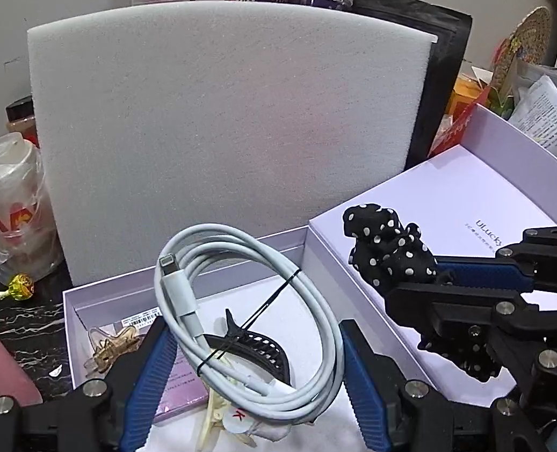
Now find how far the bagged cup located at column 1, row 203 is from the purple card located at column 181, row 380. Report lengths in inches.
8.5 in
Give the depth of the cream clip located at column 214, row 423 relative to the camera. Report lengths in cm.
19.2 cm
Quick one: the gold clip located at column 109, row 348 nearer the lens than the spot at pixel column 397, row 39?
yep
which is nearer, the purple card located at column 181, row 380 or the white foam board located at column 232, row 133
the purple card
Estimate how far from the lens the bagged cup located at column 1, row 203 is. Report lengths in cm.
21.0 cm
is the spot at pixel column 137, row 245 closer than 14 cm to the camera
nope
